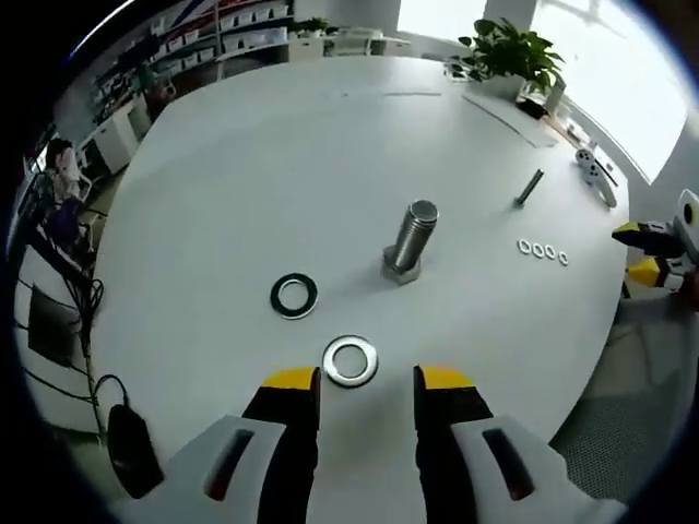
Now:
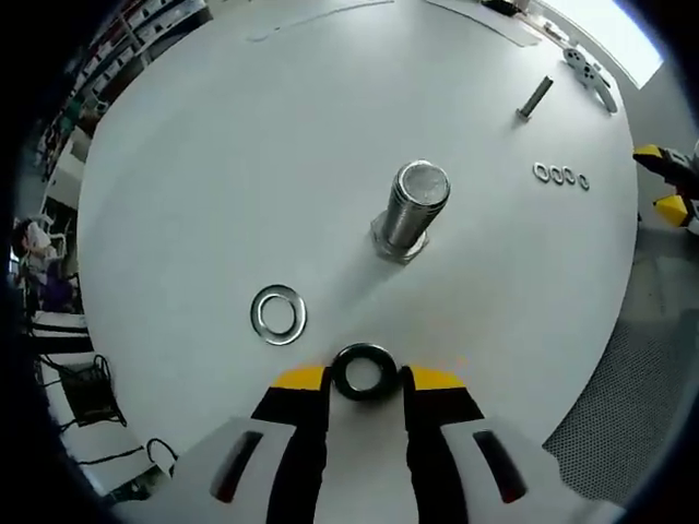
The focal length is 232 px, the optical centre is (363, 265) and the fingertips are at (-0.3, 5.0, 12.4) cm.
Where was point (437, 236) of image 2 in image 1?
[430, 271]
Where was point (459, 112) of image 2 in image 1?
[466, 194]
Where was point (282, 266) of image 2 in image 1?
[302, 262]
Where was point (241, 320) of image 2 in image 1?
[262, 293]
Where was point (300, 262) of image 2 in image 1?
[318, 262]
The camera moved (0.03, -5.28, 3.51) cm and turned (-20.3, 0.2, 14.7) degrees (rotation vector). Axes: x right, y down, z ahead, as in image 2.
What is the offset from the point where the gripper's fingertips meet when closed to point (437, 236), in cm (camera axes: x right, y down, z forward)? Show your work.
Match in image 1: (430, 271)
Lens distortion: small
Without the rotation = (430, 271) rotated by (20.3, -0.2, -14.7) degrees = (422, 168)
Disparity in y = 168 - 236 = -68 px
Pixels from centre = 168 - 265 = -97 px
Depth = (focal length * move down - pixels from centre * move ahead) / disparity = (232 * (-5.28) - (-97) * 3.51) / (-68) = (-1224.96 - (-340.47)) / (-68) = -884.49 / (-68) = 13.0 cm
Right of the camera ≈ 4.3 cm
Down from the camera ≈ -1.7 cm
Offset = (right, down, depth) - fingertips = (4.3, -1.7, 13.0) - (-0.3, 5.0, 12.4) = (4.6, -6.7, 0.6) cm
Would the fingertips close on that exact spot? no
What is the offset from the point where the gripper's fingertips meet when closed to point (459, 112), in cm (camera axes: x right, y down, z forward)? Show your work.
Match in image 1: (466, 194)
Lens distortion: too large to triangulate
Estimated depth ≈ 15.4 cm
Right of the camera ≈ 8.2 cm
Down from the camera ≈ -13.0 cm
Offset = (right, down, depth) - fingertips = (8.2, -13.0, 15.4) - (-0.3, 5.0, 12.4) = (8.5, -18.0, 3.0) cm
Would the fingertips close on that exact spot? no
